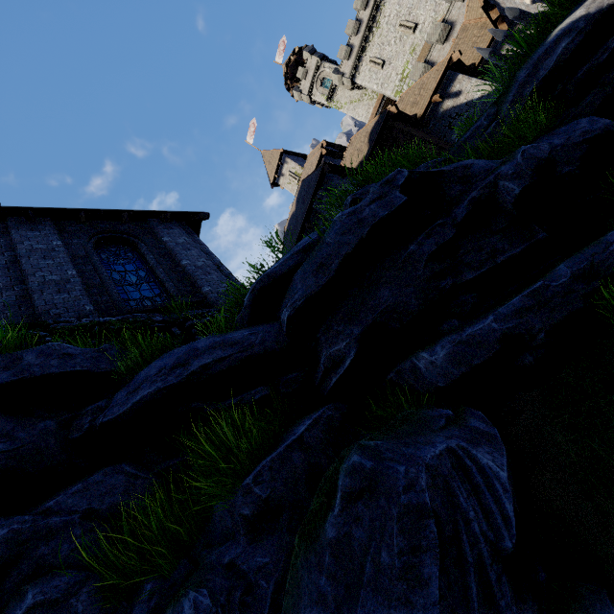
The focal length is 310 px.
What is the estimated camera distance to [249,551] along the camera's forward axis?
9.88 feet

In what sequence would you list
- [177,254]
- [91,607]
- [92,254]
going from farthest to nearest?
[177,254] > [92,254] > [91,607]

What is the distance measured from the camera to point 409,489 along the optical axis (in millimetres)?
2115

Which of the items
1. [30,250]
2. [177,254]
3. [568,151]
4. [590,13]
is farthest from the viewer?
[177,254]

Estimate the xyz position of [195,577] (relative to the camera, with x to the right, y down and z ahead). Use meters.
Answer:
(-1.08, 2.61, 2.97)

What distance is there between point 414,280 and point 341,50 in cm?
4888

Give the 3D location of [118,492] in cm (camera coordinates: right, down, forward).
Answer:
(-241, 237, 392)

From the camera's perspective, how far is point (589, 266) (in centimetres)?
379

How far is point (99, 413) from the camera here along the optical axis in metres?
4.36

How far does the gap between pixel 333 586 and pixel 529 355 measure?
3.24m

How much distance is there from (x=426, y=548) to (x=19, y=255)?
10447 millimetres

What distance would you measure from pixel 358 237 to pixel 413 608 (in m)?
3.71

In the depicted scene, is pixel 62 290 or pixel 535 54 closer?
pixel 535 54

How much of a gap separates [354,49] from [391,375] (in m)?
48.8

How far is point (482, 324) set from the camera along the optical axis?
3.67 meters

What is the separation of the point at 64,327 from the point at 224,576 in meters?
5.62

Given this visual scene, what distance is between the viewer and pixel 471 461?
94.7 inches

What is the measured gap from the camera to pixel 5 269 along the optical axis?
7.60m

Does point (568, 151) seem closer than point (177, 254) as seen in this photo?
Yes

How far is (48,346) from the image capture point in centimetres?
462

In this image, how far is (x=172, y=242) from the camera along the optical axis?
10.8m

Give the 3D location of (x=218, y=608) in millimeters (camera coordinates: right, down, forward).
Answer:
(-763, 2595, 2641)

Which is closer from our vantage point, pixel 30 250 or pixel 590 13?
pixel 590 13
